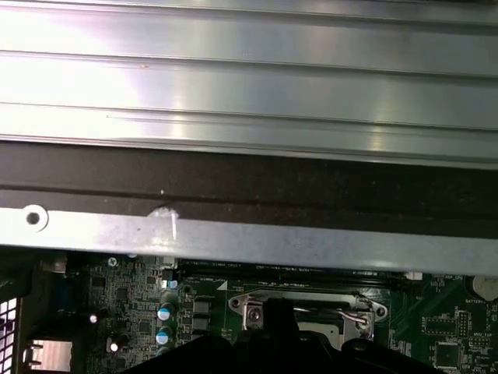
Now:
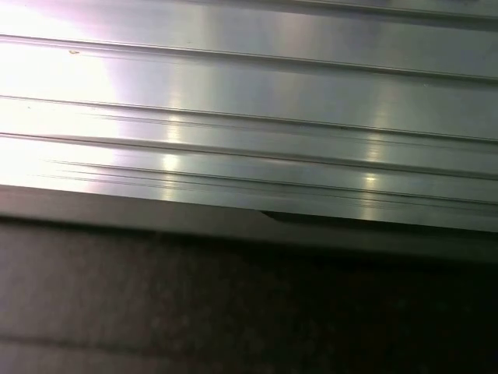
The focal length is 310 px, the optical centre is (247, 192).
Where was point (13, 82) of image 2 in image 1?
[97, 95]
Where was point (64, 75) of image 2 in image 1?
[141, 87]
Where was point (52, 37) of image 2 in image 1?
[130, 55]
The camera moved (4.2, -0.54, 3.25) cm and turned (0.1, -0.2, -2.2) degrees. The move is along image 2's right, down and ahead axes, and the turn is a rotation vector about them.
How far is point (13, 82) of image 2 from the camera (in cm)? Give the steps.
In image 1: (97, 95)
Lens distortion: small
Corrected for the turn = (97, 95) rotated by (-0.1, 0.2, 2.2) degrees = (102, 90)
Disparity in x = 102 - 13 = 89 px
Pixels from centre = 102 - 247 = -145 px
Depth = (focal length × move right - pixels from centre × move ahead) / disparity = (310 × 4.2 - (-145) × 3.25) / 89 = (1302 - (-471.25)) / 89 = 1773.25 / 89 = 19.9 cm
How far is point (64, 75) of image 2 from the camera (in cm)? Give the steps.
In image 1: (141, 87)
Lens distortion: small
Corrected for the turn = (141, 87) rotated by (-0.1, 0.2, 2.2) degrees = (146, 84)
Disparity in x = 146 - 64 = 82 px
Pixels from centre = 146 - 247 = -101 px
Depth = (focal length × move right - pixels from centre × move ahead) / disparity = (310 × 4.2 - (-101) × 3.25) / 82 = (1302 - (-328.25)) / 82 = 1630.25 / 82 = 19.9 cm
